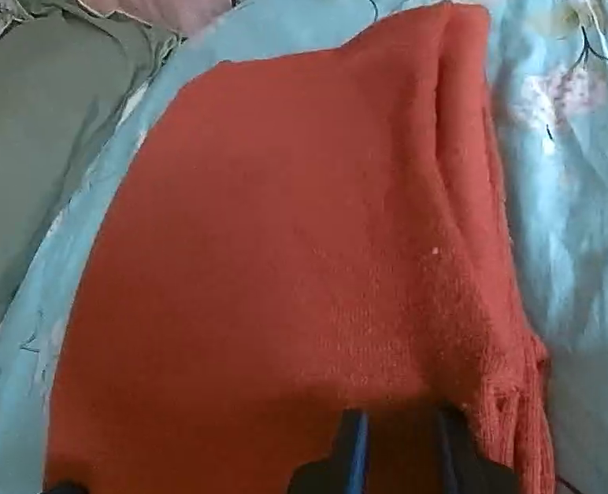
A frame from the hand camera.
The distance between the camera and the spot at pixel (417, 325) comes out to 5.0 inches.
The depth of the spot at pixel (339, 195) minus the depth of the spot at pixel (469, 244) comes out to 1.6 inches.
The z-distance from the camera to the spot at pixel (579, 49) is 8.2 inches.
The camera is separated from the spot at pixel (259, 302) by 6.6 inches.
